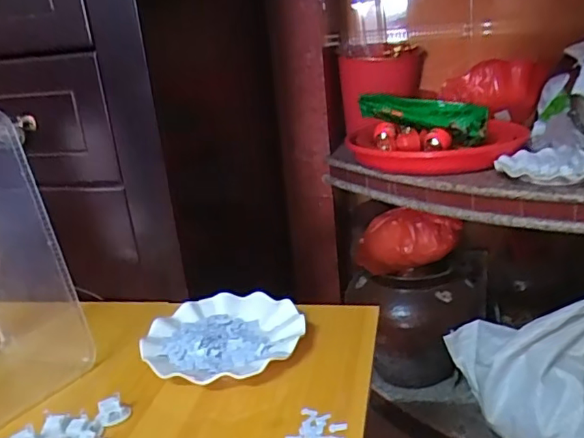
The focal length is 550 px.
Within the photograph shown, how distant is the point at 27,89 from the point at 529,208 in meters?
0.750

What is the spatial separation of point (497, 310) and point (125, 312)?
0.914m

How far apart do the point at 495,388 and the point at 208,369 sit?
0.627 meters

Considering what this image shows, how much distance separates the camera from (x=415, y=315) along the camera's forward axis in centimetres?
112.9

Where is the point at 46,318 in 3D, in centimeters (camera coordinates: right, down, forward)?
(-33.0, 13.5, 75.9)

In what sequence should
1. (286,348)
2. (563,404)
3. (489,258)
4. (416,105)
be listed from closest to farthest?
(286,348) < (563,404) < (416,105) < (489,258)

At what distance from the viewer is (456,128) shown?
1.018 meters

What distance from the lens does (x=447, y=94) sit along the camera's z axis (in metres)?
1.130

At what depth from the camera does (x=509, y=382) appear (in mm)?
985

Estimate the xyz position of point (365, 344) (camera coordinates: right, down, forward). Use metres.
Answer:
(0.087, 0.148, 0.639)

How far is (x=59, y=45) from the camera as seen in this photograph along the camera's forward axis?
0.717m

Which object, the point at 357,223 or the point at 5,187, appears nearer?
the point at 5,187

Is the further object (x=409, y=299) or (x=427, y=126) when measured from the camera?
(x=409, y=299)

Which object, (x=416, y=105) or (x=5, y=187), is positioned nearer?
(x=5, y=187)

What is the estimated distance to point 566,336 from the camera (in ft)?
3.189

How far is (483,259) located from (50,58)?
1081mm

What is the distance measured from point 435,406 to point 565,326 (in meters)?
0.359

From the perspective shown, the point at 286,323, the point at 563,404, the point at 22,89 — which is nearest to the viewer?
the point at 286,323

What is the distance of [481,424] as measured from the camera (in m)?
1.085

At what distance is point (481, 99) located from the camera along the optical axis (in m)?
1.126

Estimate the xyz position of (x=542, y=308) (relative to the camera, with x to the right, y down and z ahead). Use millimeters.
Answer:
(621, 220, 1314)

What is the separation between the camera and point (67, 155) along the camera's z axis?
762 mm

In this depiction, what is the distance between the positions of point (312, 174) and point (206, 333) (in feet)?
2.120
